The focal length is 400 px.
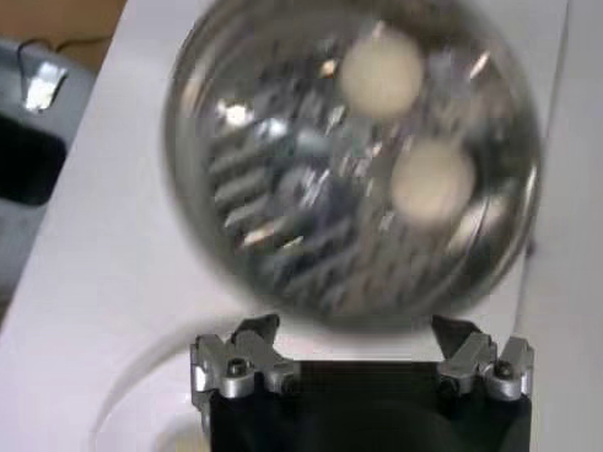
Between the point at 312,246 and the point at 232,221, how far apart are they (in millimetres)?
71

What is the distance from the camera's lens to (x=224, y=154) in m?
0.35

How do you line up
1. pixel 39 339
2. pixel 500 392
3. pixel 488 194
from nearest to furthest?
pixel 500 392
pixel 488 194
pixel 39 339

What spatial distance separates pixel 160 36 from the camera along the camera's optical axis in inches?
20.16

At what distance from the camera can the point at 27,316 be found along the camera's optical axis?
45.7 centimetres

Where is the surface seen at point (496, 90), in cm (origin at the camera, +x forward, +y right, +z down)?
(31.8, 16.2, -11.2)

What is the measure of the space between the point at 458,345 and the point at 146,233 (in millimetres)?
395

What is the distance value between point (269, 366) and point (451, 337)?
0.09 meters

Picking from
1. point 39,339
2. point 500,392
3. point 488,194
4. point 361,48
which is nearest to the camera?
point 500,392

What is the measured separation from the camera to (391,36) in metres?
0.36

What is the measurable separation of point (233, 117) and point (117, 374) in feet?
1.02

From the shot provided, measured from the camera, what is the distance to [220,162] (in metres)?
0.35

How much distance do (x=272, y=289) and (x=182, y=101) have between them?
165 millimetres

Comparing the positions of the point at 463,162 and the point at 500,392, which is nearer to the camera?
the point at 500,392

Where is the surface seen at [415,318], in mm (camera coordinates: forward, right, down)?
(296, 86, 70)

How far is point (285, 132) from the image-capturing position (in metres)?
0.36

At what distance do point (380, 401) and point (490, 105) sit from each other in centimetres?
28.1

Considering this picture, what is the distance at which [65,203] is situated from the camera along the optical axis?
1.567ft

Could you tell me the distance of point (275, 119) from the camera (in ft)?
1.18

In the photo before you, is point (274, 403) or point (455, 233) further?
point (455, 233)

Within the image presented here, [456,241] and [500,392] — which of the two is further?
[456,241]

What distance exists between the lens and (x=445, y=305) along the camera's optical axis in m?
0.29

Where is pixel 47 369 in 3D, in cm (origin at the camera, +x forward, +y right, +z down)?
(45.2, -27.0, 15.3)
